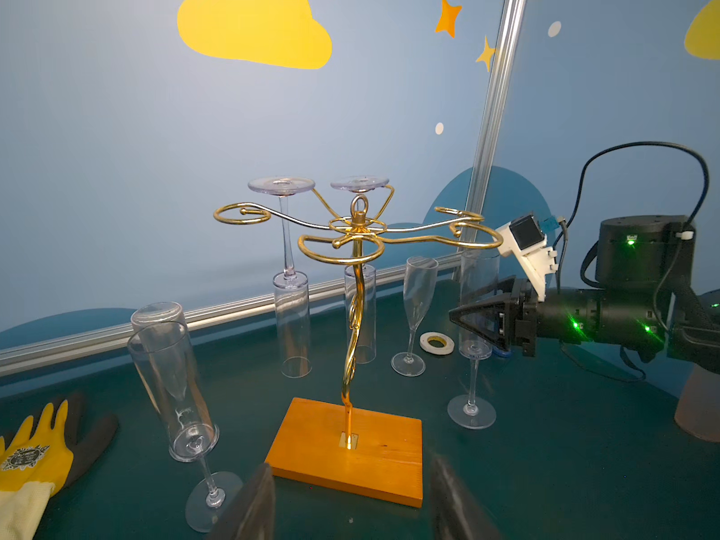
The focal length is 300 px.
What's the depth of the tape roll at (437, 342) in this frame? -> Roughly 660mm.
Point (10, 497) — depth? -> Roughly 306mm.
Depth of point (461, 357) minus depth of point (609, 429)? -> Roughly 139mm.
Next, the distance between point (439, 91) and the tape roll at (437, 342). -> Roughly 546mm.
As seen in the photo, which lies farther from the camera: point (481, 275) or point (439, 91)? -> Point (439, 91).
